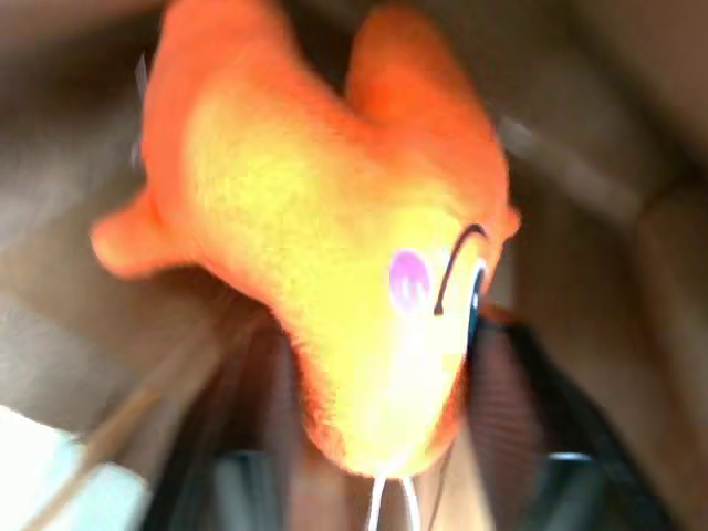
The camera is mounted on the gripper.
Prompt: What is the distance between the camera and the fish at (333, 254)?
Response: Maybe 79 mm.

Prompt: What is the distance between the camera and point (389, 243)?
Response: Maybe 76 mm.

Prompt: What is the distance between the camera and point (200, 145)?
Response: Maybe 83 mm.

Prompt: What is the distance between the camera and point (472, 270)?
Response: Maybe 94 mm.

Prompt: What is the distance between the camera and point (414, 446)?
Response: Maybe 90 mm.

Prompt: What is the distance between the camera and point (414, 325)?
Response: Maybe 76 mm.

